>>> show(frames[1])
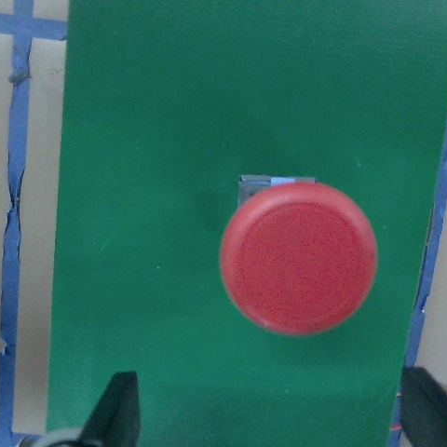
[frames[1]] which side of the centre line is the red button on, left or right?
Right.
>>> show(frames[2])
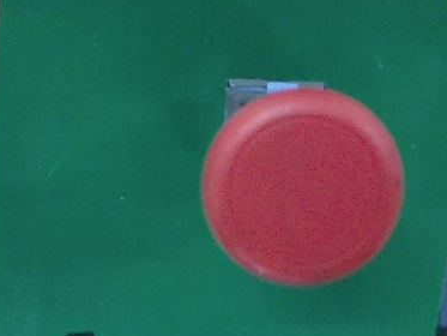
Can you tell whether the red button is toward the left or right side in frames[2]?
Right.
